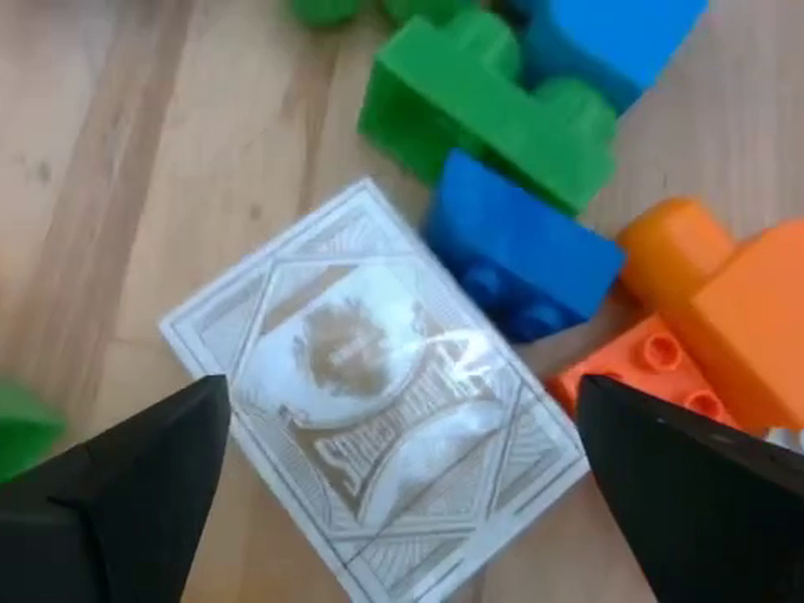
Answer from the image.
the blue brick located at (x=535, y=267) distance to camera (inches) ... 5
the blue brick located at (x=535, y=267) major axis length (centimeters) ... 4
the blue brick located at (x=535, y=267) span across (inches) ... 1
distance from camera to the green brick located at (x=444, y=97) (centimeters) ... 13
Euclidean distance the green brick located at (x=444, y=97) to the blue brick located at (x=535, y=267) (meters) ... 0.05
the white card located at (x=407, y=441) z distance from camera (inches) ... 5
